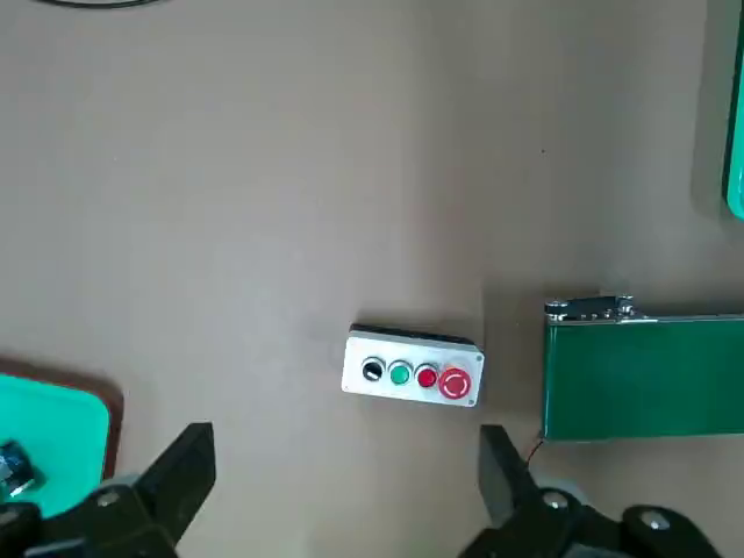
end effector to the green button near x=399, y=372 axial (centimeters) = 38.0
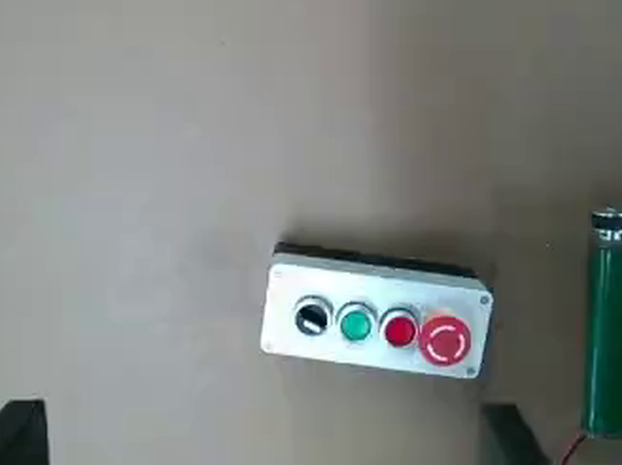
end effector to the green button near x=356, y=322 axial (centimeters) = 38.2
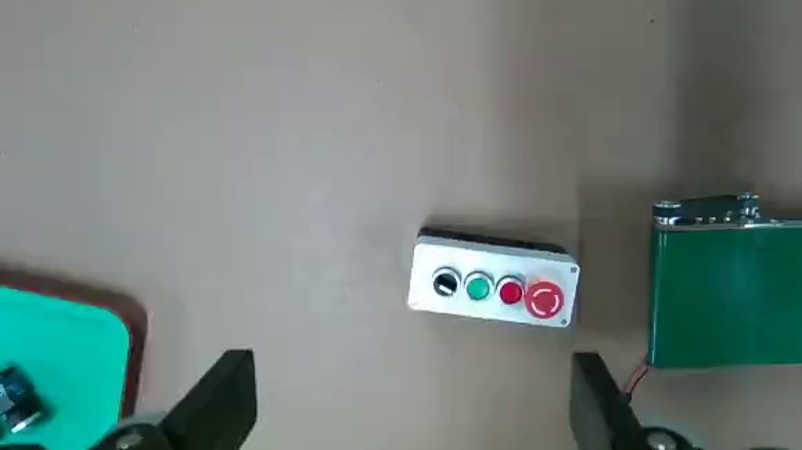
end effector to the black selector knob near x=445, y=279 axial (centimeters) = 37.7
